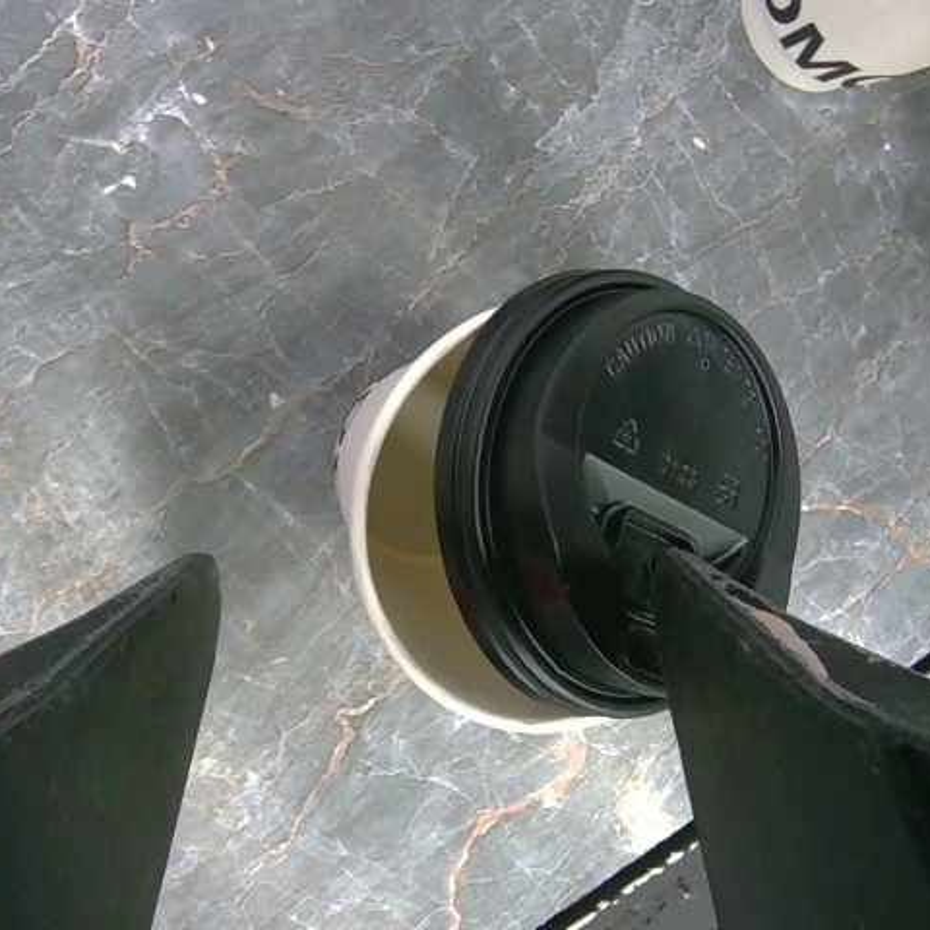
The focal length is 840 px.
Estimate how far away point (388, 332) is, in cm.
26.4
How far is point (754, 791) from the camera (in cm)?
10.0
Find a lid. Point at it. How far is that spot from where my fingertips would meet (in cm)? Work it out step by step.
Where the fingertips would meet: pixel (432, 572), depth ~ 14.9 cm
Lid: pixel (615, 450), depth ~ 15.3 cm
Forward = object depth - fingertip depth = 15.3 - 14.9 = 0.4 cm
Right of the fingertips ~ 3.3 cm
Down from the fingertips ~ -2.2 cm
Distance = sqrt(forward**2 + right**2 + down**2) = sqrt(0.4**2 + 3.3**2 + (-2.2)**2) = 4.0 cm
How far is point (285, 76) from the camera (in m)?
0.247
